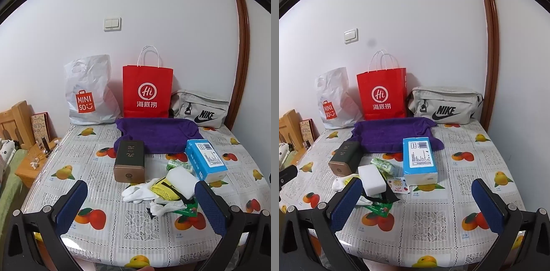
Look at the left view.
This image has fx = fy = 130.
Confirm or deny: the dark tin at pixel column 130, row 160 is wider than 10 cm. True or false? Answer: False
